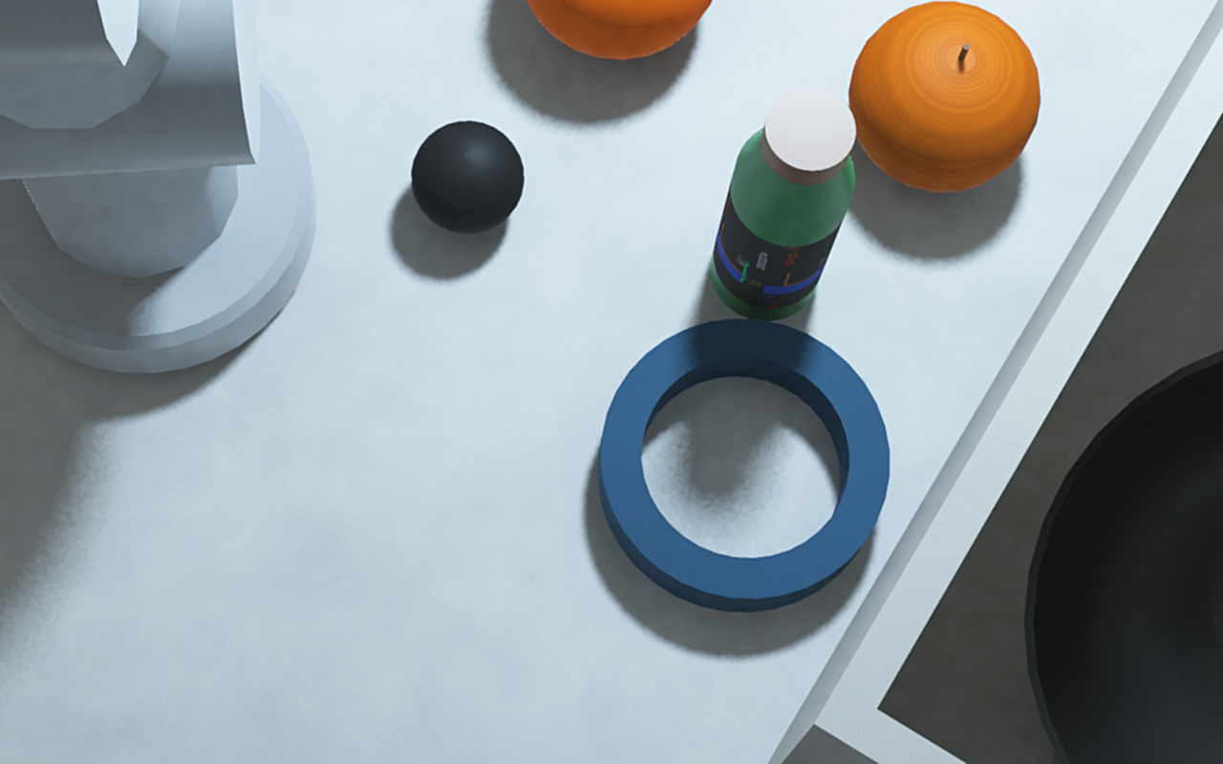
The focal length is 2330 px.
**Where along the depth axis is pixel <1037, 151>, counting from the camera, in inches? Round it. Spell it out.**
Thirty-six inches

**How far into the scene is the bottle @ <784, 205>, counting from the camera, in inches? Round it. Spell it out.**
Thirty-one inches

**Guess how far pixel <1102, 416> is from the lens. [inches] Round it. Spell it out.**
Thirty-five inches

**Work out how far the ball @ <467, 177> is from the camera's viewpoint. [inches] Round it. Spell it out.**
Thirty-four inches

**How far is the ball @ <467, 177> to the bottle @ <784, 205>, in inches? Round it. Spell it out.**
Five inches

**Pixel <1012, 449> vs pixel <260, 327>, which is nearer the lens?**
Pixel <1012, 449>

